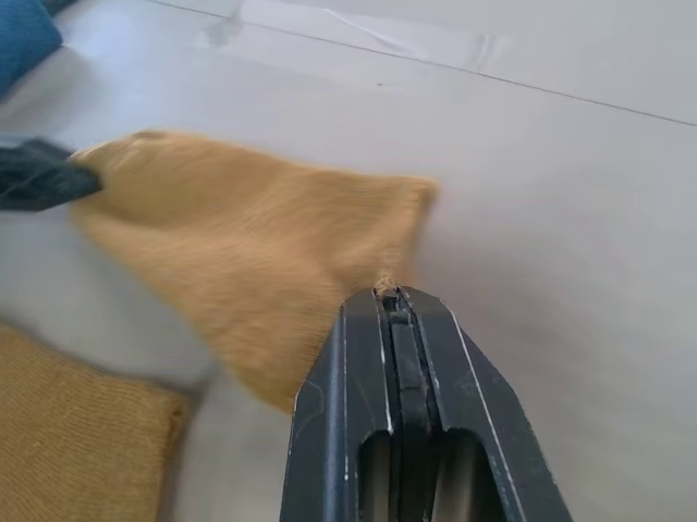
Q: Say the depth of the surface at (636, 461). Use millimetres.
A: Approx. 107 millimetres.
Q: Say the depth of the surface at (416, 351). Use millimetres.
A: Approx. 68 millimetres.
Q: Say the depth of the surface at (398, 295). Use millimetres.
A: Approx. 89 millimetres.
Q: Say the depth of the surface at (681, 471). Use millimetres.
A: Approx. 105 millimetres.
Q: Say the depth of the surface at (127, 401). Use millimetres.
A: Approx. 140 millimetres.
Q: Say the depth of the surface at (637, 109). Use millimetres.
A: Approx. 170 millimetres.
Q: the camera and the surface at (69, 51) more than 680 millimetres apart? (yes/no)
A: No.
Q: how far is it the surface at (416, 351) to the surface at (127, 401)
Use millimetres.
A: Approx. 113 millimetres.
